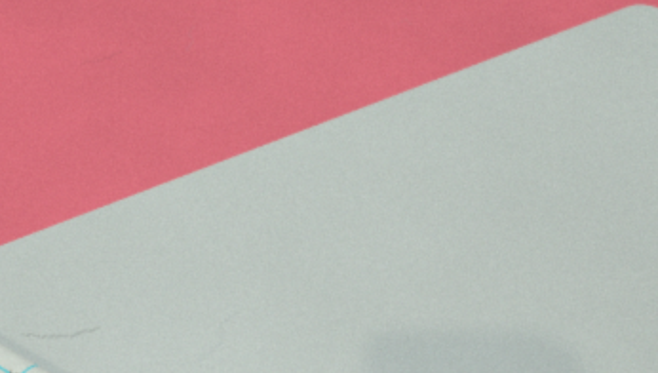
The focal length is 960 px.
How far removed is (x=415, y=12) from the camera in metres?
0.306

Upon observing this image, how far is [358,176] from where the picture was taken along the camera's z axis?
248 millimetres

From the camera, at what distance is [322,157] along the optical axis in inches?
9.91

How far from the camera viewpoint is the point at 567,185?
25.7 centimetres

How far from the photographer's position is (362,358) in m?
0.207

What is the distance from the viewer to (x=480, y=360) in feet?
0.695

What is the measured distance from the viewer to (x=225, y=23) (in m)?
0.290

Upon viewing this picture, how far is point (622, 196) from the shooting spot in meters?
0.257
